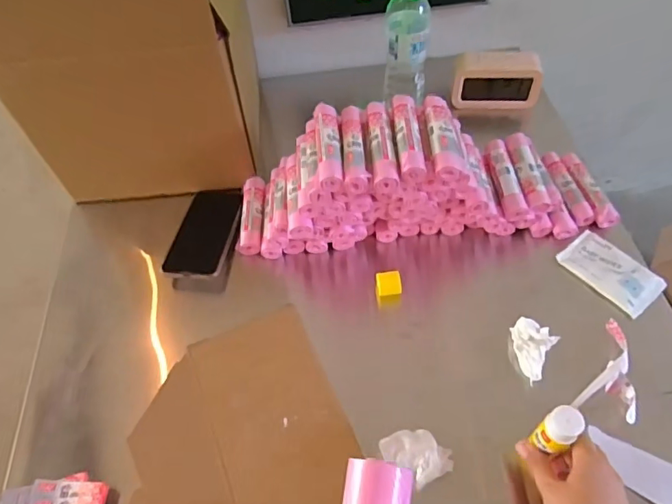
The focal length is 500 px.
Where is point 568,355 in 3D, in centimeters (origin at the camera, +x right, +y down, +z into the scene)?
(31.0, 13.8, 66.9)

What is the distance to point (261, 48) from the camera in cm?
87.9

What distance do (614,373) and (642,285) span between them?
142 millimetres

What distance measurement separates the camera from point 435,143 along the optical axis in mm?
577

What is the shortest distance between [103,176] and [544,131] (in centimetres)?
70.9

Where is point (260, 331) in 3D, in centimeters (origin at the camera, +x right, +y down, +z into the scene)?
(-9.8, 10.3, 64.8)

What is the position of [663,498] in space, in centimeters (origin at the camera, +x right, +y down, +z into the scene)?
(33.3, 25.1, 50.9)

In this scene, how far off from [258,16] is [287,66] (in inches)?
4.19

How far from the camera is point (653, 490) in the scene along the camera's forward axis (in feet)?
1.685

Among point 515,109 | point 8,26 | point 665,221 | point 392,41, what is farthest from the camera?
point 665,221

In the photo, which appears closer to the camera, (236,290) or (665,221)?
(236,290)

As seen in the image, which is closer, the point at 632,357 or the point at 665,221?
the point at 632,357

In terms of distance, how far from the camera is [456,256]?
0.751 metres

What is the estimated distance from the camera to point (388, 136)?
1.955 feet

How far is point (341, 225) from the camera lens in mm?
641

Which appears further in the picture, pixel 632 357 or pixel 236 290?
pixel 236 290

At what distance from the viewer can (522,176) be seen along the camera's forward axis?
2.224ft

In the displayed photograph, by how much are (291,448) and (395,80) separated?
572mm

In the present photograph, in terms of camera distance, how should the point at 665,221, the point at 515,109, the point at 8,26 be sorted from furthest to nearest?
1. the point at 665,221
2. the point at 515,109
3. the point at 8,26

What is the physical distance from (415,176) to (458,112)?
0.360m

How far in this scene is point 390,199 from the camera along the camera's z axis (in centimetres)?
61.8

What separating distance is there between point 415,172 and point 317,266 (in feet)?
0.784

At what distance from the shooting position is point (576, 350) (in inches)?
26.00
